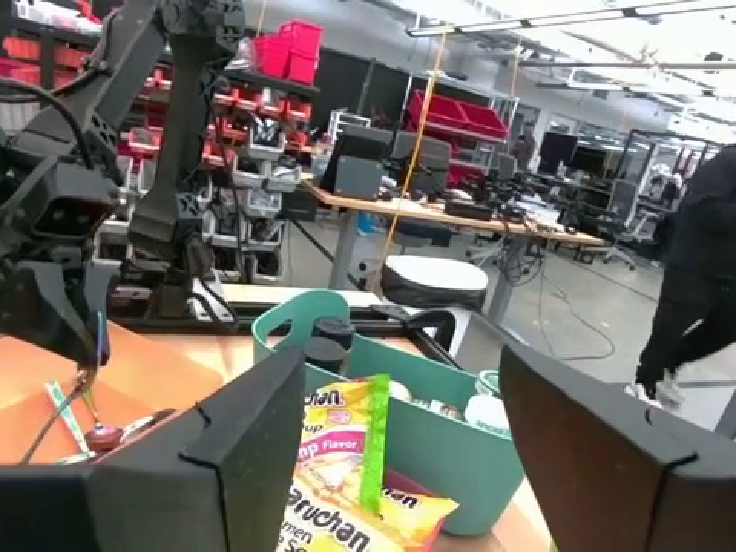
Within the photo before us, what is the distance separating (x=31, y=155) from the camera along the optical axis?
1.233 feet

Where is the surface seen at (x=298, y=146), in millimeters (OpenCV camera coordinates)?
(-326, -600, 2288)

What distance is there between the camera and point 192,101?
22.51 inches

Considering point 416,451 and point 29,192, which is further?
point 416,451

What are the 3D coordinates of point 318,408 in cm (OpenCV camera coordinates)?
(-3.8, 9.9, 36.8)

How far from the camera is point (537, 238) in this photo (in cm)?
289.6

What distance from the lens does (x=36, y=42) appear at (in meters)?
2.03

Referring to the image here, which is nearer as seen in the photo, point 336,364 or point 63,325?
point 63,325

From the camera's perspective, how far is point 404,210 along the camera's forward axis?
2.43 metres

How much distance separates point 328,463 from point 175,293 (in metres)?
0.39

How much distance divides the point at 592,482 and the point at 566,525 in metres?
0.01

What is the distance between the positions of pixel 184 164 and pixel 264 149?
5.154 ft

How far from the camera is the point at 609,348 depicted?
3.46 m

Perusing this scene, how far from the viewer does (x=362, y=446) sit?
346 millimetres

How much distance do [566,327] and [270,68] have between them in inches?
108.87

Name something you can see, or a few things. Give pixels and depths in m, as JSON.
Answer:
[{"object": "thin utensil", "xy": [100, 353], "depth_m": 0.338}]

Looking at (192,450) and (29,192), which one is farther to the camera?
(29,192)

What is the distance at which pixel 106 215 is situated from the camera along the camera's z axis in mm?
379
